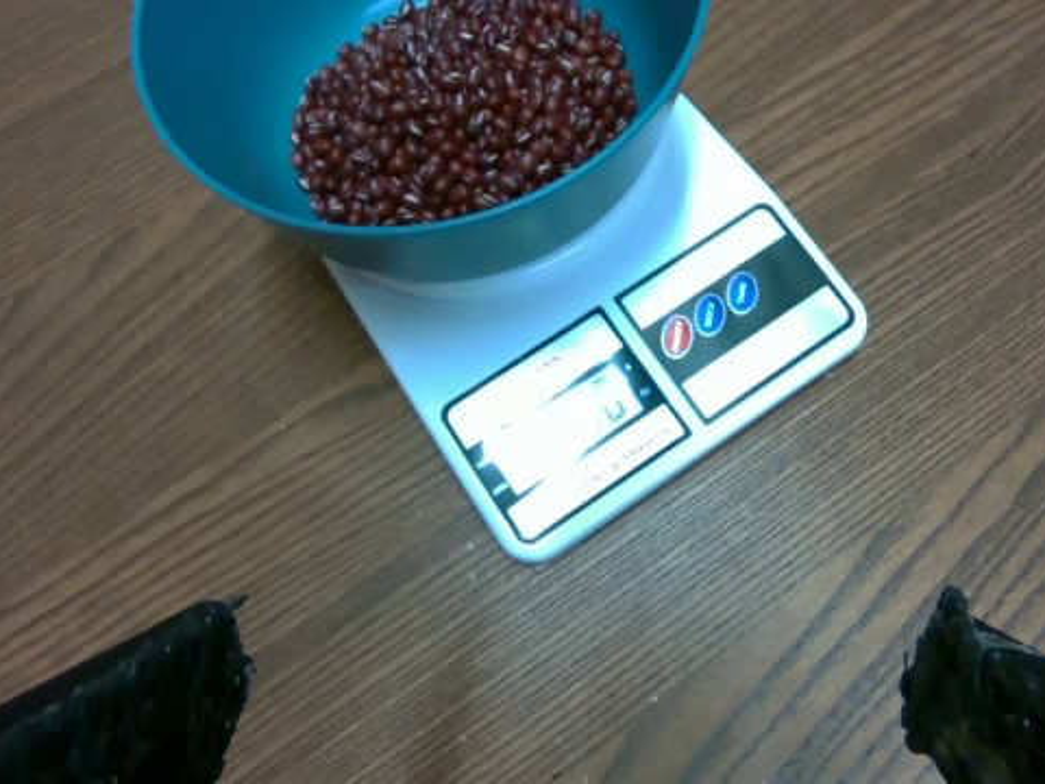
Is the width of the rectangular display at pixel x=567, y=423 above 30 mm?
yes
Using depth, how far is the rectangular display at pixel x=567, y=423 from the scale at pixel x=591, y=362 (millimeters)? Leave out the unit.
23
